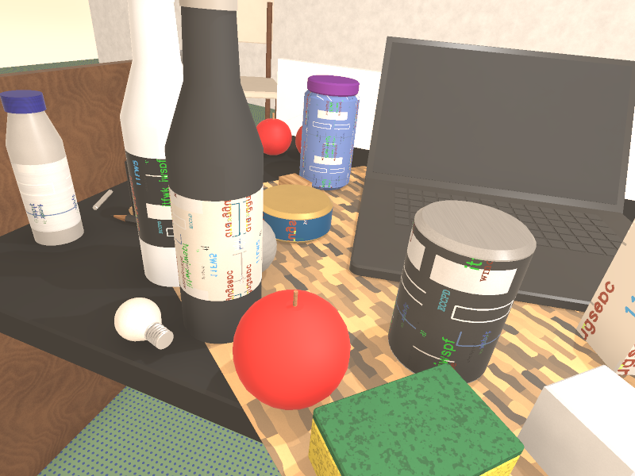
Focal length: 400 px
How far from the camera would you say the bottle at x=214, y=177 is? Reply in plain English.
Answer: The photo places the bottle at x=214, y=177 at a depth of 232 mm.
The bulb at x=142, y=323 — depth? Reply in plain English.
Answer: The z-distance from the camera to the bulb at x=142, y=323 is 276 mm.
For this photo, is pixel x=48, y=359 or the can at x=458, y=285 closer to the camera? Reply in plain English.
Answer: Looking at pixel x=48, y=359 and the can at x=458, y=285, what sits nearer the lens is the can at x=458, y=285.
